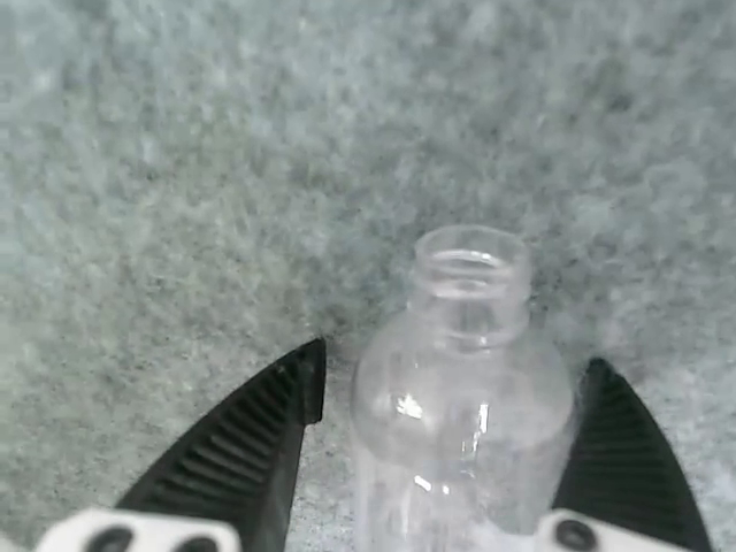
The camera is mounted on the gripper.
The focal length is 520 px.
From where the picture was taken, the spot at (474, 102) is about 9.1 centimetres away.
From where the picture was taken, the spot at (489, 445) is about 11.1 centimetres away.
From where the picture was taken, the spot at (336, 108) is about 9.4 centimetres away.
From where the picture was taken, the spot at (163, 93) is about 9.6 centimetres away.
